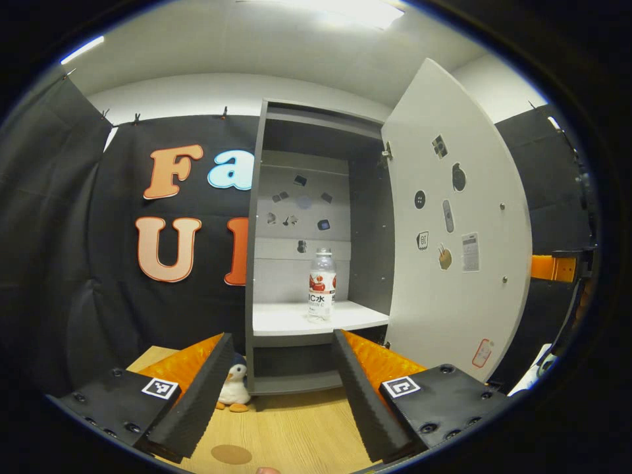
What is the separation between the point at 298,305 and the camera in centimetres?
62.9

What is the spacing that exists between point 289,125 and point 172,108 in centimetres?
97.6

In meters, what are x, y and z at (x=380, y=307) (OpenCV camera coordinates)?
(0.186, 0.221, 0.536)

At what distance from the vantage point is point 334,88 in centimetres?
120.1

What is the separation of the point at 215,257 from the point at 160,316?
39.9cm

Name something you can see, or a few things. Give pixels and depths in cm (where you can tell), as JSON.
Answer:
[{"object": "wooden table", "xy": [295, 432]}, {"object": "small plush penguin", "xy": [234, 388], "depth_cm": 37.2}, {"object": "bottle", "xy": [322, 286], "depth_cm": 46.3}]

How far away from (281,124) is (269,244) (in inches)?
17.11

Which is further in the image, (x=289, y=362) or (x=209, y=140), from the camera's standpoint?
(x=209, y=140)

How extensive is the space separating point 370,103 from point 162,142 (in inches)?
60.29

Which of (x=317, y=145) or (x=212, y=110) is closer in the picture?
(x=317, y=145)

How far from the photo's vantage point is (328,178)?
78.4cm

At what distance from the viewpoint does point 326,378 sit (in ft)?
1.43

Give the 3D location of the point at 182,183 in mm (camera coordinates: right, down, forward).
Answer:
(-574, -275, 749)

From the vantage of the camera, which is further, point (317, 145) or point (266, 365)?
point (317, 145)

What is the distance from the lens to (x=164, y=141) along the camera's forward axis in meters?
0.74

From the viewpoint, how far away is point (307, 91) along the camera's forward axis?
1.13m

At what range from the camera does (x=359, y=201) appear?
2.366ft

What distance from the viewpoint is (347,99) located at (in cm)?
125.0
